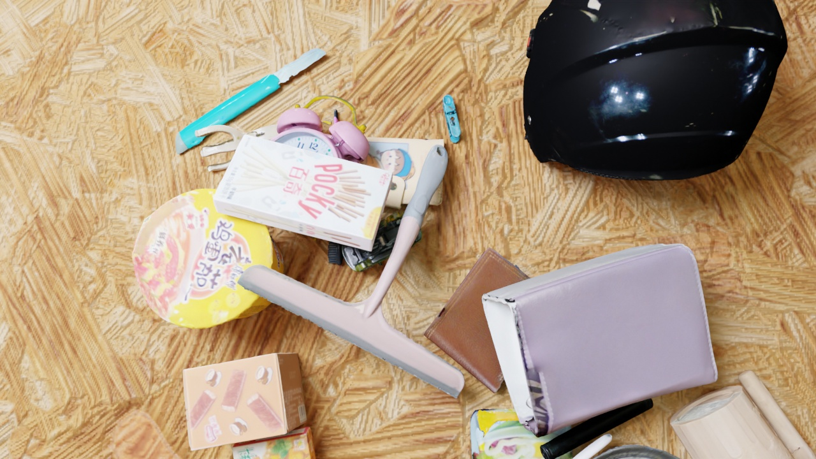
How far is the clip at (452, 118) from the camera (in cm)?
68.8
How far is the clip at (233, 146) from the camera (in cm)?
69.2
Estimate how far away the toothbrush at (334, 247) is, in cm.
68.2
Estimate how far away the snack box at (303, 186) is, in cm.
57.4
